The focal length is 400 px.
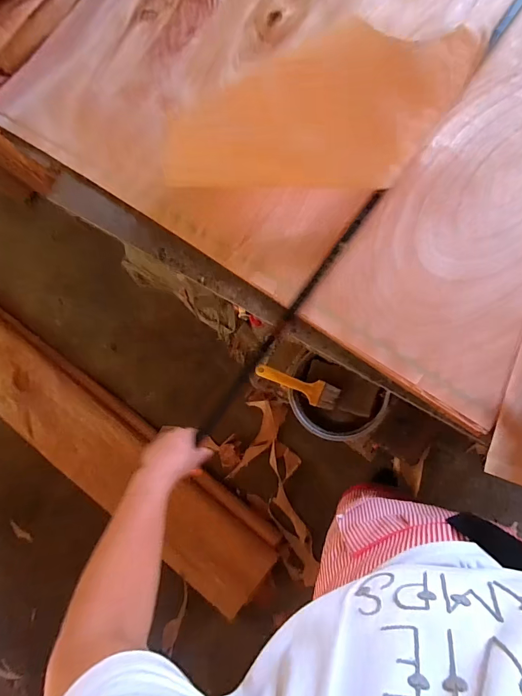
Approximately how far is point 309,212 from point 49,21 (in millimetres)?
884

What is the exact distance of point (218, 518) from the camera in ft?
4.469

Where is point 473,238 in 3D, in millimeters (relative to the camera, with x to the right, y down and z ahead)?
(353, -175, 641)

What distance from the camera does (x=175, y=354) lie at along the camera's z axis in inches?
73.57

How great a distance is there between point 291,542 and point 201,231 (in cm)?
100.7

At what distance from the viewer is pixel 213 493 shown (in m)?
1.391

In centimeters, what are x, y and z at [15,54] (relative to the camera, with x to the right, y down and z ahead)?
(-57.8, -69.0, 110.4)

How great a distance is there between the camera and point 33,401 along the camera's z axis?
1619mm

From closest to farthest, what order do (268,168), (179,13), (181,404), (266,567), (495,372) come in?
1. (495,372)
2. (268,168)
3. (179,13)
4. (266,567)
5. (181,404)

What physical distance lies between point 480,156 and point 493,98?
4.77 inches

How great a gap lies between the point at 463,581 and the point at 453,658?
0.217 feet

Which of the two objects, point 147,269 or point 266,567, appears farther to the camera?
point 147,269

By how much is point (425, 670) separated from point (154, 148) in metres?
0.928

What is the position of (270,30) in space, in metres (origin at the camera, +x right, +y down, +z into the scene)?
(0.027, -0.623, 0.866)

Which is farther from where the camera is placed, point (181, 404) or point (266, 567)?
point (181, 404)

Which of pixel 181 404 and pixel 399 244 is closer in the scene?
pixel 399 244

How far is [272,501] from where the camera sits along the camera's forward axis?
1.319m

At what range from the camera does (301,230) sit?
28.84 inches

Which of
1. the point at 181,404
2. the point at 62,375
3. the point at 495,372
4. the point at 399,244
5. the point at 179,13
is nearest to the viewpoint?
the point at 495,372

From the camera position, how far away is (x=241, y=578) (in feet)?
4.115

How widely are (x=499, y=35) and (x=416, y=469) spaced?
3.513ft

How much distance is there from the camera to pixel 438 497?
3.861ft

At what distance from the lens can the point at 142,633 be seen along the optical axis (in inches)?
14.84
